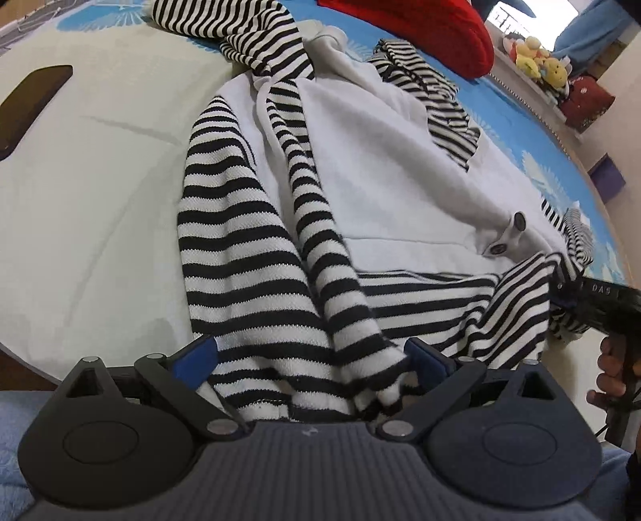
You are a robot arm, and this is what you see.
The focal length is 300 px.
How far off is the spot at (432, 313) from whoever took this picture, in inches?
Looks like 8.3 in.
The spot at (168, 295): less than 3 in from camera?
No
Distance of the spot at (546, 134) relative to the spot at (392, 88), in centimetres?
Somewhere around 118.1 cm.
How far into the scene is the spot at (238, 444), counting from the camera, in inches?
It's 2.1 in away.
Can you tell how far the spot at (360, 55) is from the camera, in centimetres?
That's 43.4 cm.
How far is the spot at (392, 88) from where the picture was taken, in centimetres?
That's 34.1 cm.
